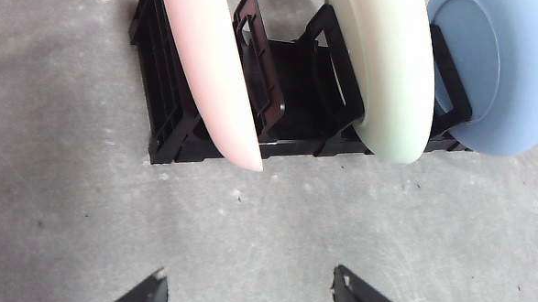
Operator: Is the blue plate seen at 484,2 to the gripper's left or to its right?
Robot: right
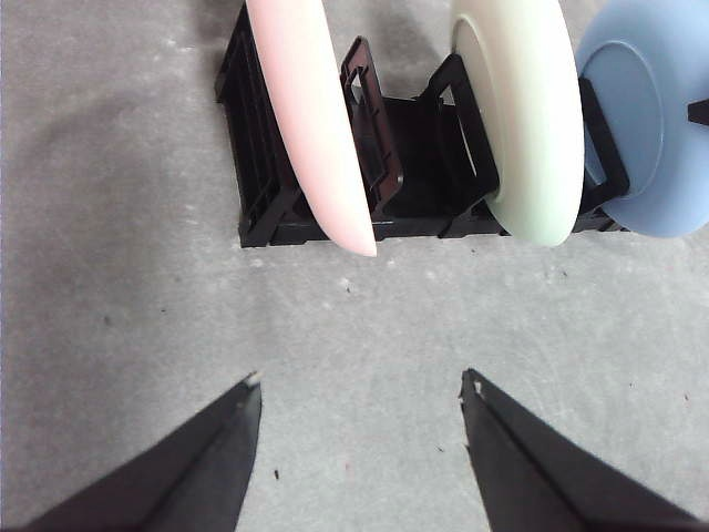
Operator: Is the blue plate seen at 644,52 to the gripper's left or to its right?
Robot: right
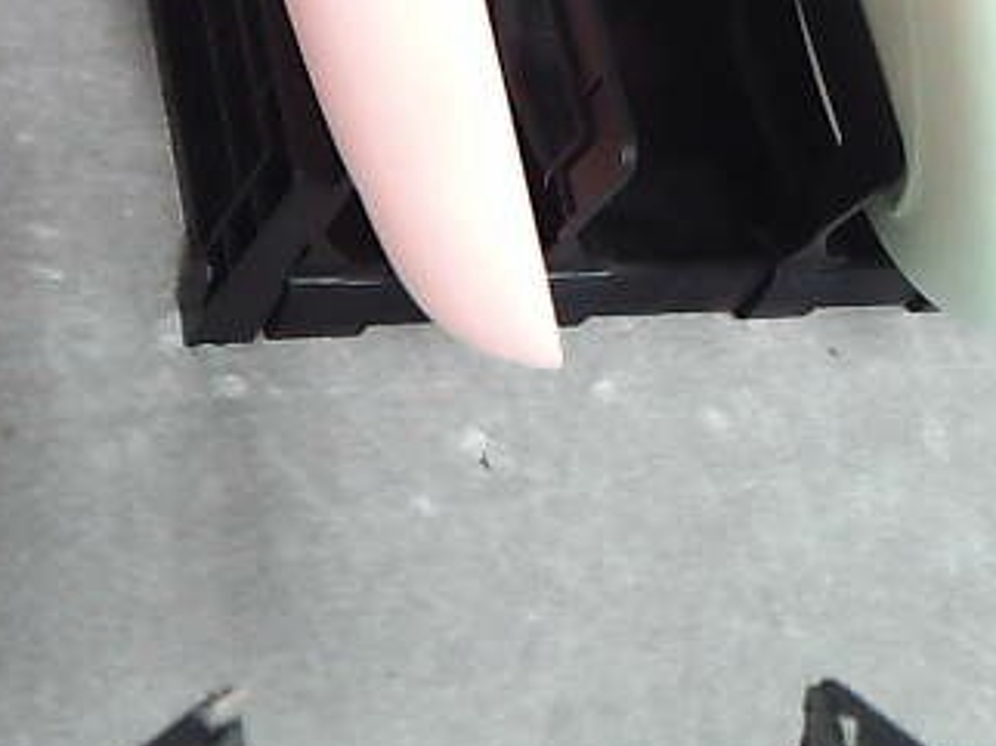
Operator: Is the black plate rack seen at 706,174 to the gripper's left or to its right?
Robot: right
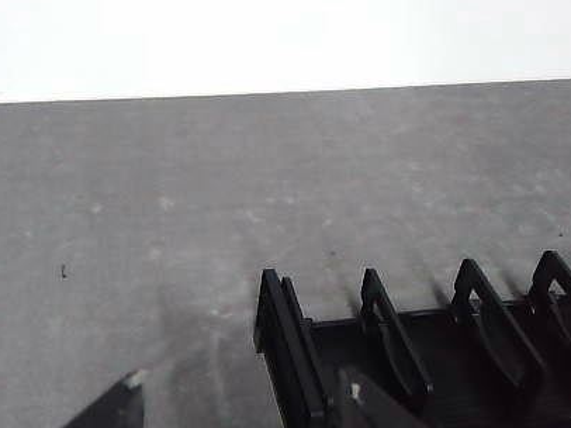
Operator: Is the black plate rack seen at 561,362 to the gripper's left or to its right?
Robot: right
